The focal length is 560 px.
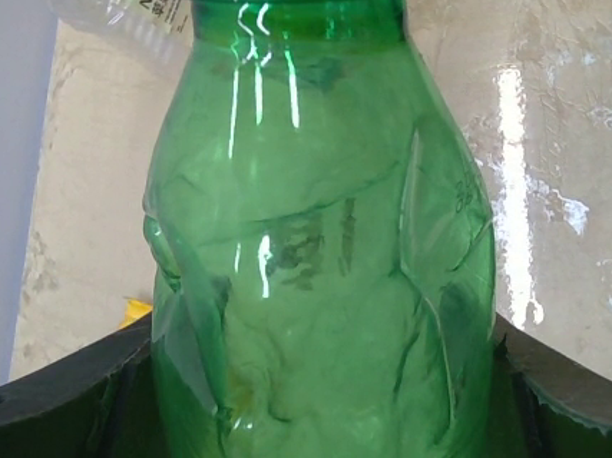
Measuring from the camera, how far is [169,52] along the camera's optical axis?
0.44 meters

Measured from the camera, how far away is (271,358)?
70mm

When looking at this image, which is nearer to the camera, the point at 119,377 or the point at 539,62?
the point at 119,377

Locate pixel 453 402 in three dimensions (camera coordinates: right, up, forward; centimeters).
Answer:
(2.1, -2.5, 7.8)

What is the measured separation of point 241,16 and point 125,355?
60 mm

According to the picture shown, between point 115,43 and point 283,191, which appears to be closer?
point 283,191

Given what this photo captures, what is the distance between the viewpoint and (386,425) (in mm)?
72

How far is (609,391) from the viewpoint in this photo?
0.08 meters

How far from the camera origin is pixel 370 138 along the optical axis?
7.1cm

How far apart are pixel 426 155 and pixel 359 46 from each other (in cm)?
1.7

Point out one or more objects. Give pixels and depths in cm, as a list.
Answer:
- green bottle (311, 284): 7.0 cm

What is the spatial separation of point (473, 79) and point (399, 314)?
378 millimetres

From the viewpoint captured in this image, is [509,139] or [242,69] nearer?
[242,69]

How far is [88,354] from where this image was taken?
0.10 metres

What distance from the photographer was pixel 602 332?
1.116ft

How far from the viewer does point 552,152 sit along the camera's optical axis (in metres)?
0.37

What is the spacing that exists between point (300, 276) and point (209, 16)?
0.03 m

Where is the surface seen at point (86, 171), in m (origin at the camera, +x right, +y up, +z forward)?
(-0.230, 0.062, 0.612)
